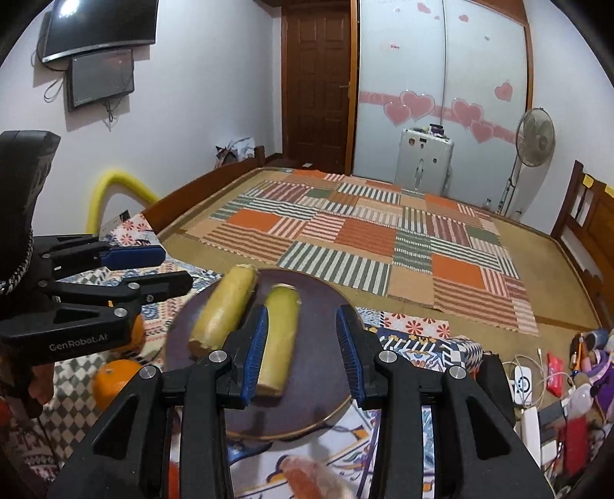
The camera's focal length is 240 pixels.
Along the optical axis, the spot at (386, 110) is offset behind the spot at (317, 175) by 0.36 m.
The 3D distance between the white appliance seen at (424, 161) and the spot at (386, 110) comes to 0.60 m.
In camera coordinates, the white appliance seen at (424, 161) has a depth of 1.35 m.
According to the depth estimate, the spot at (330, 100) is 2.15 m from the camera.
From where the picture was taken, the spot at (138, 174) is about 1.14 m away.
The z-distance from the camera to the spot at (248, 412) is 0.16 m.
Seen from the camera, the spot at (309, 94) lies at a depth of 2.20 m.
